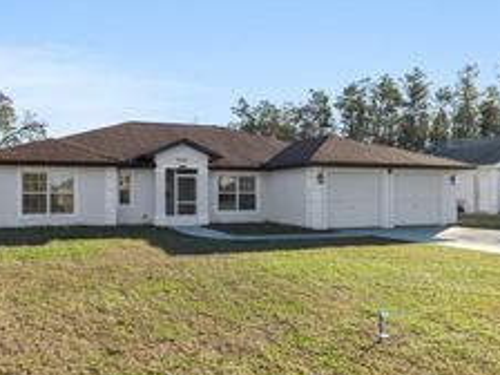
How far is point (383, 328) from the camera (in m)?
5.094
